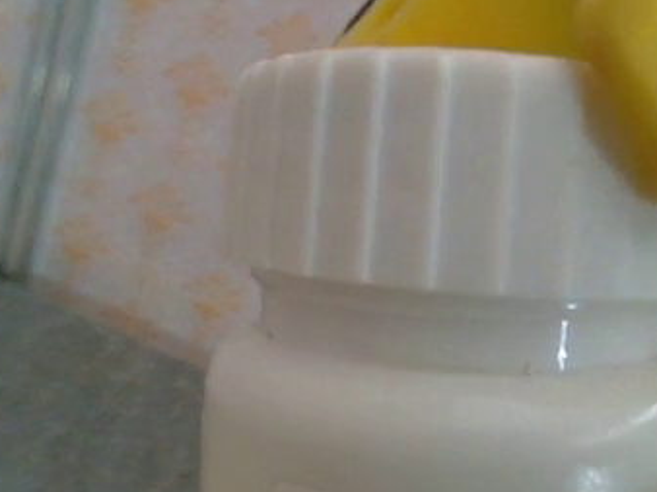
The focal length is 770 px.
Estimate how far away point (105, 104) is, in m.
0.691
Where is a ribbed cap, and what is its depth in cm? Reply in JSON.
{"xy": [430, 170], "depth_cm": 5.2}
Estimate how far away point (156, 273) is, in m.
0.719
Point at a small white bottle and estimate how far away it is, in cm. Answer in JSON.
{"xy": [461, 426], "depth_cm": 5.2}
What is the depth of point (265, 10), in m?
0.648
